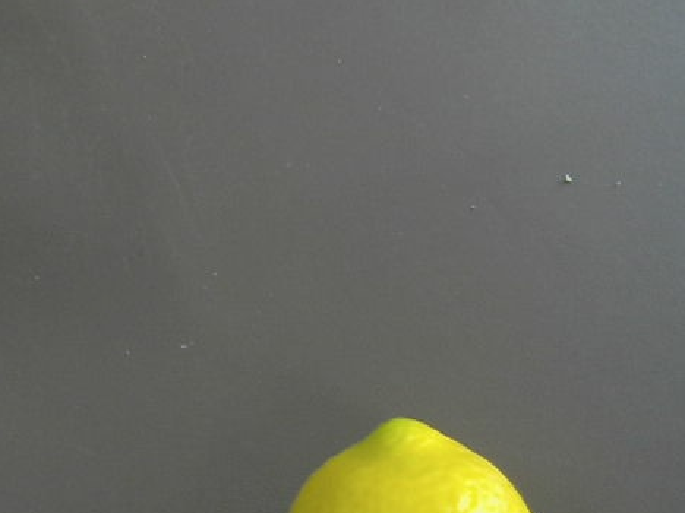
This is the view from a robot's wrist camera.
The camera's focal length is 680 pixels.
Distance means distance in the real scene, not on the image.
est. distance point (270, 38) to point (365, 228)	8.4 cm
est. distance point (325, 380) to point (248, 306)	3.5 cm
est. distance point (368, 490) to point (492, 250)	9.8 cm
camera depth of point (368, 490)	15.0 cm
